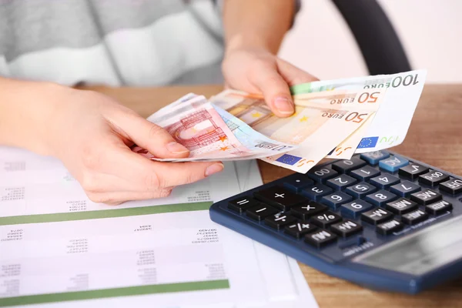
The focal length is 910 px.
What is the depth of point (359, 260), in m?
0.443
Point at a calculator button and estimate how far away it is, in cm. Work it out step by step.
Pixel: (279, 197)
Edges: (253, 193), (306, 200)
Apparent size = √((306 - 253)² + (200 - 193)²) = 53 px
Actual size ≈ 3.0 cm
Distance from the camera = focal length × actual size / apparent size = 910 × 3.0 / 53 = 51.5 cm
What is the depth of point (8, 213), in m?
0.526
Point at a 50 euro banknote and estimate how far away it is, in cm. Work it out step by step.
Pixel: (305, 122)
Edges: (217, 105), (377, 108)
Apparent size = √((377 - 217)² + (108 - 105)²) = 160 px
Actual size ≈ 10.3 cm
Distance from the camera = focal length × actual size / apparent size = 910 × 10.3 / 160 = 58.6 cm
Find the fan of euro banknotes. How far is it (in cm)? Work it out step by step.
Pixel: (299, 132)
Edges: (132, 148), (414, 109)
Apparent size = √((414 - 132)² + (148 - 109)²) = 285 px
Actual size ≈ 18.0 cm
Distance from the camera = focal length × actual size / apparent size = 910 × 18.0 / 285 = 57.5 cm
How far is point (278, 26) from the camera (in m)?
0.753
